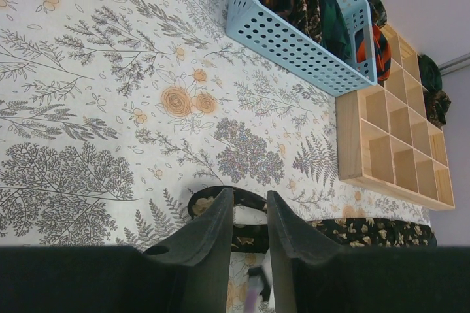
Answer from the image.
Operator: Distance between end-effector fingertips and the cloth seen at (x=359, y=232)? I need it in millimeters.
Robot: The gap is 432 mm.
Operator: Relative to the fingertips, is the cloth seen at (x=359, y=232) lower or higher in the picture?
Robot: The cloth seen at (x=359, y=232) is lower in the picture.
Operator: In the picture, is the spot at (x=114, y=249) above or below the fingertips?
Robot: The spot at (x=114, y=249) appears below the fingertips in the picture.
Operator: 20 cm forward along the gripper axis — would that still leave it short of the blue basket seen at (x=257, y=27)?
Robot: Yes
